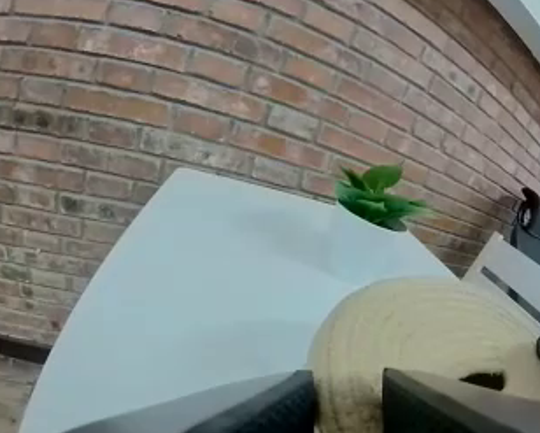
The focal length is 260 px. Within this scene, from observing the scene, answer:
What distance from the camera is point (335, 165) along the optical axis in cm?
64.8

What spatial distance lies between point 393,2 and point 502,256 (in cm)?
75.7

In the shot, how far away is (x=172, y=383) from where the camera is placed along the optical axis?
18.8 centimetres

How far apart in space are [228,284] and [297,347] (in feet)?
0.352

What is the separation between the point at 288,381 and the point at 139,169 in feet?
2.009

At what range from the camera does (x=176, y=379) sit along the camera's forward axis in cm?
19.1

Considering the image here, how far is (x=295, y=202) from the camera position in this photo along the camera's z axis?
607mm

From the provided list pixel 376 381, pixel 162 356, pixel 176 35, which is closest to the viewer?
pixel 376 381

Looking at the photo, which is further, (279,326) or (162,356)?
(279,326)

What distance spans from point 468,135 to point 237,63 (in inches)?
26.66

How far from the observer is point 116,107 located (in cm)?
53.6

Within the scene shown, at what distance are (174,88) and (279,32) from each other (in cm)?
24.1

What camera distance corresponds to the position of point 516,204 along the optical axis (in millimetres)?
797

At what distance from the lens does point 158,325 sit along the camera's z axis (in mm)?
233

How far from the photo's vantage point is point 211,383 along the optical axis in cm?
19.4

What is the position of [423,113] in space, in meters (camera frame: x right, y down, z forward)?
(0.392, -0.289, 0.608)

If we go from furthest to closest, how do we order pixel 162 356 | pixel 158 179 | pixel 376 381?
pixel 158 179 → pixel 162 356 → pixel 376 381

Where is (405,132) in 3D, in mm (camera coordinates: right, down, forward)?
(347, -233, 628)

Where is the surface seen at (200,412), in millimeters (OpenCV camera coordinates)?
(-22, 53, 65)

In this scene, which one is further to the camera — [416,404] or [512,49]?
[512,49]

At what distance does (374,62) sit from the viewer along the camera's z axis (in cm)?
54.6

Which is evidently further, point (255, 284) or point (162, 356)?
point (255, 284)

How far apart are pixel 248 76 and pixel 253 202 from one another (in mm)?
266
